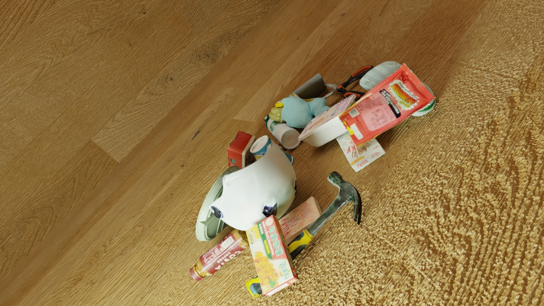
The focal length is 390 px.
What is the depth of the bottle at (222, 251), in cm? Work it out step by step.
Edges: (191, 277), (245, 234)
Real size ≈ 18.1 cm
Size in pixels = √((245 - 191)² + (277 - 234)²) = 69 px
Distance = focal length × real size / size in pixels = 390 × 18.1 / 69 = 102.3 cm
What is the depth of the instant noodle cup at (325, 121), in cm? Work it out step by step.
Edges: (298, 137), (354, 102)
Real size ≈ 18.6 cm
Size in pixels = √((354 - 298)² + (137 - 102)²) = 66 px
Distance = focal length × real size / size in pixels = 390 × 18.6 / 66 = 109.9 cm
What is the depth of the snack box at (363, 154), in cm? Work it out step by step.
Edges: (347, 132), (368, 164)
Real size ≈ 9.9 cm
Size in pixels = √((368 - 347)² + (164 - 132)²) = 38 px
Distance = focal length × real size / size in pixels = 390 × 9.9 / 38 = 101.6 cm
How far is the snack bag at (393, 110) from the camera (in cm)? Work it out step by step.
Edges: (347, 131), (424, 83)
Real size ≈ 21.6 cm
Size in pixels = √((424 - 347)² + (131 - 83)²) = 91 px
Distance = focal length × real size / size in pixels = 390 × 21.6 / 91 = 92.6 cm
